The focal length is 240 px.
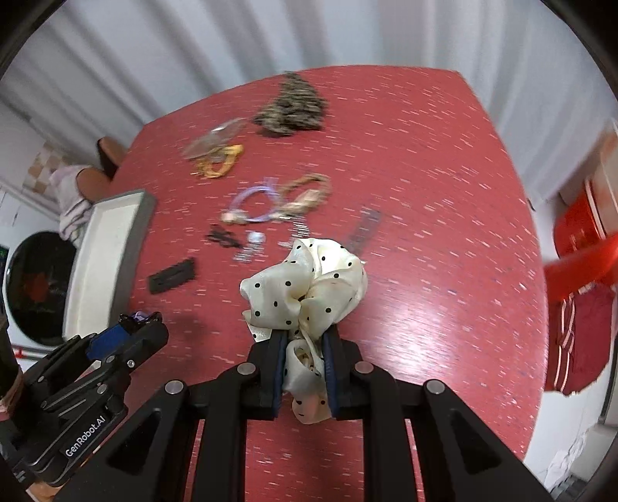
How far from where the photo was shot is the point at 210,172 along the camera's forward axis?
11.46 inches

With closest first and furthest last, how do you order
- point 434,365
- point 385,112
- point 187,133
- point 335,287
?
point 335,287 → point 434,365 → point 385,112 → point 187,133

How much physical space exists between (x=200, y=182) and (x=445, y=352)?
349 millimetres

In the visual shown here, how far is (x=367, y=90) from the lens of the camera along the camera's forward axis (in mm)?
279

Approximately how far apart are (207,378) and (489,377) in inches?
10.91

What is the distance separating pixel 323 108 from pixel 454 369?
326 millimetres

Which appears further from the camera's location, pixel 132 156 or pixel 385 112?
pixel 132 156

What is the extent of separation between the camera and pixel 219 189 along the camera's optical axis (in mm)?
280

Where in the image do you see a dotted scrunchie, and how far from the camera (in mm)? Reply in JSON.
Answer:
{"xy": [304, 288], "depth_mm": 105}

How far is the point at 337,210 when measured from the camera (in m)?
0.231

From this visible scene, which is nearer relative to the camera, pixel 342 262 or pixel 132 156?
pixel 342 262

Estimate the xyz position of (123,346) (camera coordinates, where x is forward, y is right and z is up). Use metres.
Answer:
(0.117, -0.119, -0.055)

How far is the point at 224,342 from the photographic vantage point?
0.720 ft

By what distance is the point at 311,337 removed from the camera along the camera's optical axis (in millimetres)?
99

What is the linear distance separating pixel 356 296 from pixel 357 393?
53 mm

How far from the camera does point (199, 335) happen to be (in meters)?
0.229

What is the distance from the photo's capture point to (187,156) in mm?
308

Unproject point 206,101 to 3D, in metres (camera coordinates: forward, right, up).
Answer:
(0.381, -0.200, 0.336)
